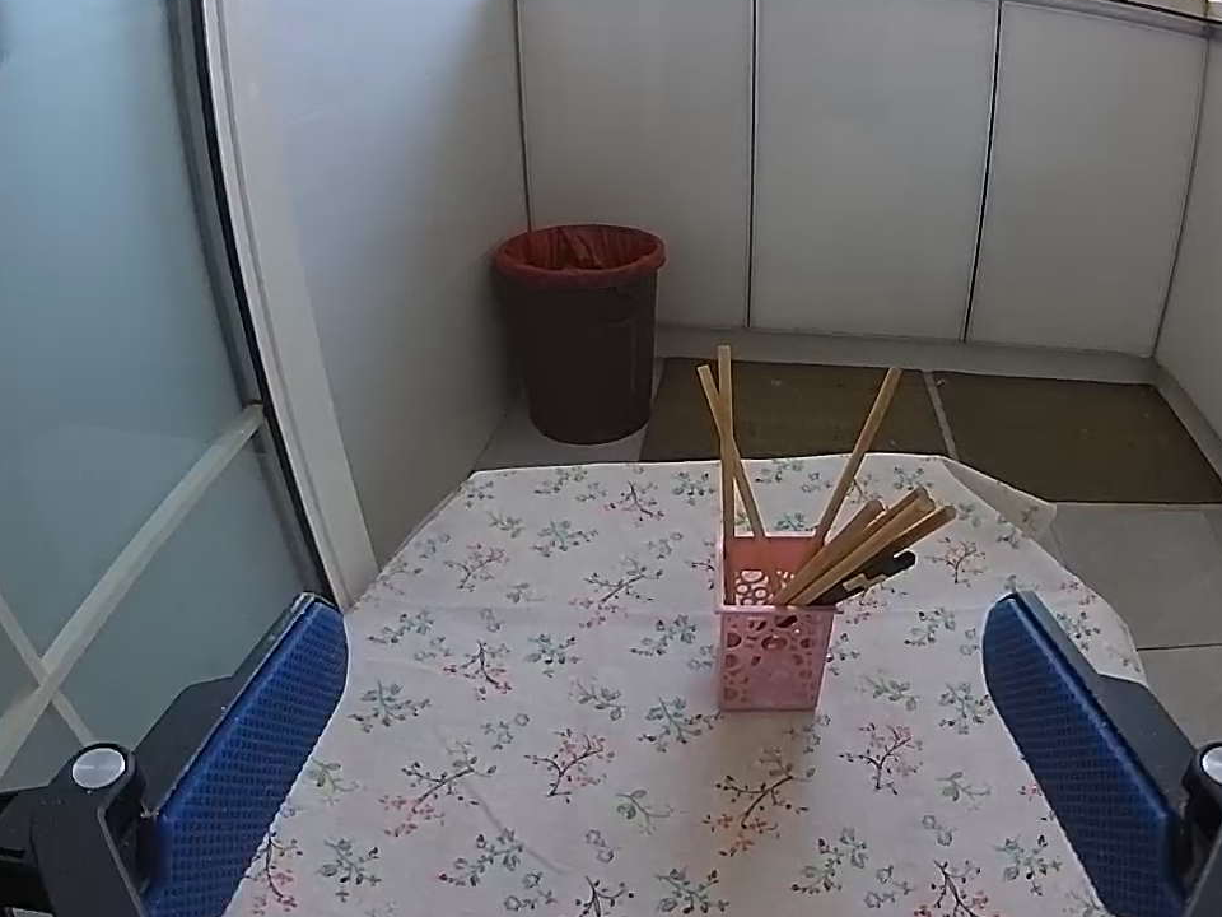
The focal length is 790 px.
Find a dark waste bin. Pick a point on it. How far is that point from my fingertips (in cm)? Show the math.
Where the fingertips would meet: at (669, 591), depth ~ 13.1 cm
Dark waste bin: at (574, 285), depth ~ 111.9 cm
Forward = object depth - fingertip depth = 111.9 - 13.1 = 98.8 cm
Right of the fingertips ~ -13.8 cm
Down from the fingertips ~ -17.9 cm
Total distance = sqrt(forward**2 + right**2 + down**2) = sqrt(98.8**2 + (-13.8)**2 + (-17.9)**2) = 101.4 cm
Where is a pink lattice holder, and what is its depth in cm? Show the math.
Pixel: (772, 653)
Edges: (719, 622), (833, 622)
Apparent span = 833 - 719 = 114 px
Actual span ~ 6.9 cm
Distance = focal length * actual span / apparent span = 790 * 6.9 / 114 = 47.8 cm
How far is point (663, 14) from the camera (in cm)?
118.0
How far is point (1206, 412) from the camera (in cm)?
112.0
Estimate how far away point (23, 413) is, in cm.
28.4
